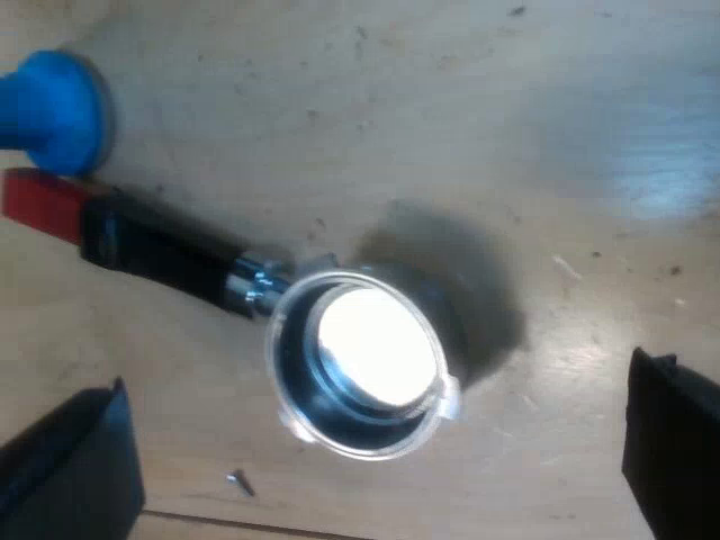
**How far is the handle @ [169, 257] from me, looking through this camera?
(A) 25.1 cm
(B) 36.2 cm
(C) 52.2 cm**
A

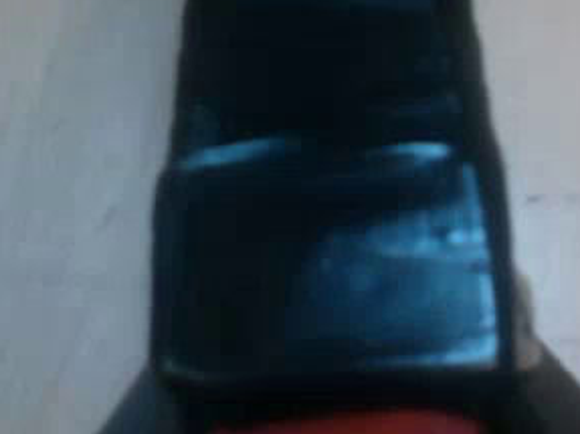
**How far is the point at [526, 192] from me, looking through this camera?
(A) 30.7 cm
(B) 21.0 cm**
B

